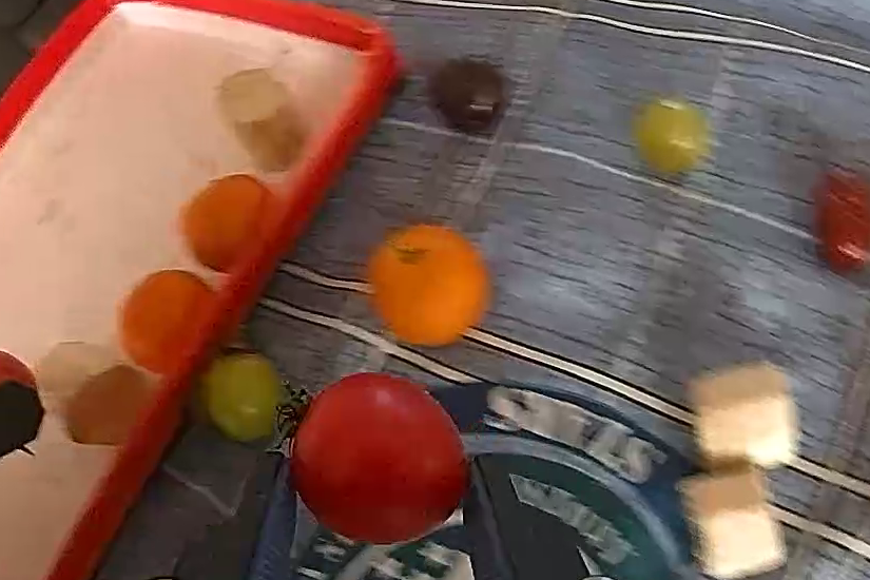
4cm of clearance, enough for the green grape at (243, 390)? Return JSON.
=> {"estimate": true}
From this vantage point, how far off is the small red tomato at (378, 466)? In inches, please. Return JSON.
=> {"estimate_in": 4.3}
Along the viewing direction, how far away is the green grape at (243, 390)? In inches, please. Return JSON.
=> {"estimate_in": 7.8}
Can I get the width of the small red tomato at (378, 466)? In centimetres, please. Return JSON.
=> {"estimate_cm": 3.2}
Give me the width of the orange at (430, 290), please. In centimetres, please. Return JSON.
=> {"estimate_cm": 3.5}
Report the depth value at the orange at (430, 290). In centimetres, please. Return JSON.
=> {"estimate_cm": 18.1}
